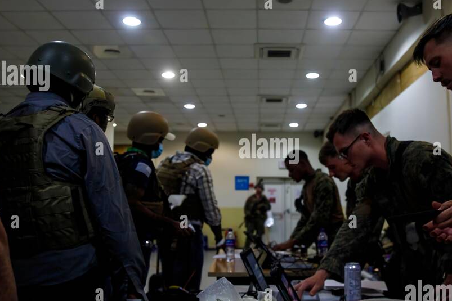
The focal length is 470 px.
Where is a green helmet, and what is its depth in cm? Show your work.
Pixel: (66, 65)
Edge pixels: (35, 49), (93, 81)
Apparent size = sqrt((93 - 35)^2 + (81 - 49)^2) = 66 px
Physical size: about 21.6 cm
Depth = focal length * physical size / apparent size = 470 * 21.6 / 66 = 153.8 cm
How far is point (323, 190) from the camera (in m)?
3.31
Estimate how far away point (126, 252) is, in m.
1.44
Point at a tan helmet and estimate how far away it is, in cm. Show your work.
Pixel: (148, 128)
Edge pixels: (127, 126), (174, 135)
Apparent size = sqrt((174 - 127)^2 + (135 - 126)^2) = 48 px
Physical size: about 28.3 cm
Depth = focal length * physical size / apparent size = 470 * 28.3 / 48 = 277.1 cm
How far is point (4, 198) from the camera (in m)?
1.32
